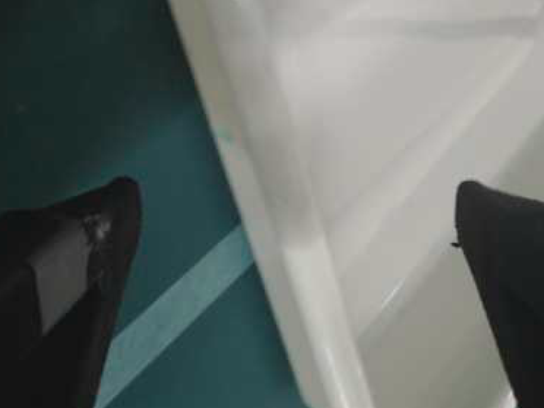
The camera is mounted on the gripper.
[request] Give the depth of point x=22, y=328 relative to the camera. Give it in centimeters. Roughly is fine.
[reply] 11 cm.
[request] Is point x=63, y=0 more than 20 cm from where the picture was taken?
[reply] No
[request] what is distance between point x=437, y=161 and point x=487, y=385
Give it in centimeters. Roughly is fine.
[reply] Looks like 6 cm.
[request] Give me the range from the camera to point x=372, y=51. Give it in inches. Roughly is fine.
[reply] Close to 9 in.
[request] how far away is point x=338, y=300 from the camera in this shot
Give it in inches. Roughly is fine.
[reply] Close to 7 in.
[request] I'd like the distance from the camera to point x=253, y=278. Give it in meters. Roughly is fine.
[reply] 0.21 m from the camera.
